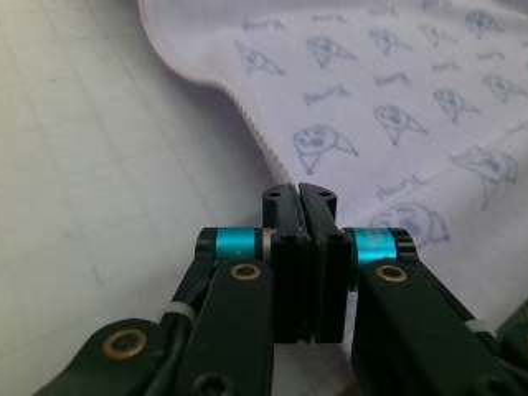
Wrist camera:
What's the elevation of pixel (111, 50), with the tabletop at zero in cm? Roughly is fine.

Around 0 centimeters.

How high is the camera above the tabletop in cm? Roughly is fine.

Around 11 centimeters.

